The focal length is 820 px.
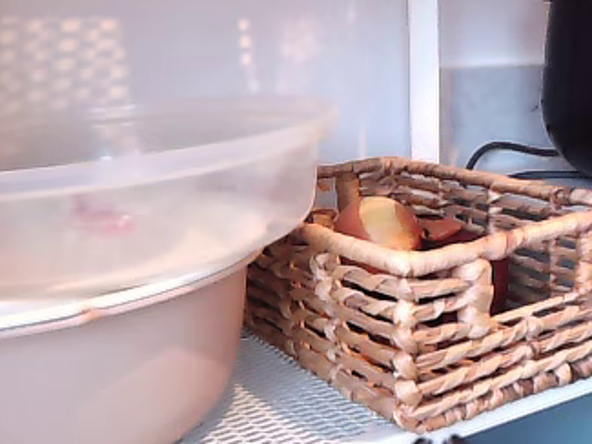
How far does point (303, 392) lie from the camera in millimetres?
527

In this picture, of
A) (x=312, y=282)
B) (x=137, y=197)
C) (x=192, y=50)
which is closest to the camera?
(x=137, y=197)

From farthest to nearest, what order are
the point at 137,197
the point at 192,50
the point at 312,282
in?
the point at 192,50
the point at 312,282
the point at 137,197

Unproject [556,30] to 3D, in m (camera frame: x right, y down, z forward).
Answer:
(0.213, -0.159, 0.669)

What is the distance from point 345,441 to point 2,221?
216 mm

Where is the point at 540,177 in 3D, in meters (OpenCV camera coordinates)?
(0.222, -0.042, 0.738)

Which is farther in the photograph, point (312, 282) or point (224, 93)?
point (224, 93)

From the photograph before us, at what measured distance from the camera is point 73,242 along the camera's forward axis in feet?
1.194

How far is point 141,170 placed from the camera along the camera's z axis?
0.350 meters

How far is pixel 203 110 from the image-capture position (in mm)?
672

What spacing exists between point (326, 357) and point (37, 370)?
19.5cm

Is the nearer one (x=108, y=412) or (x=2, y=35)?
(x=108, y=412)

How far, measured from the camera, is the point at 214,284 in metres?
0.408

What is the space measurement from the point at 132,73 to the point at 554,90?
33.7 cm

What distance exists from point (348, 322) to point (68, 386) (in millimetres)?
167

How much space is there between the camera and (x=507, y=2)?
0.762 meters

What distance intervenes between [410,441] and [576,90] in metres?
0.339

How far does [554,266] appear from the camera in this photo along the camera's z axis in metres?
0.501

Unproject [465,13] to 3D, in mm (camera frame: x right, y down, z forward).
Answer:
(152, -188, 744)

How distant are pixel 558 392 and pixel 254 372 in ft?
0.672

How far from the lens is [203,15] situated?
2.199 feet

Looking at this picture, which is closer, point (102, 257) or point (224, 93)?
point (102, 257)

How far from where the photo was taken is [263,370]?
1.862 feet
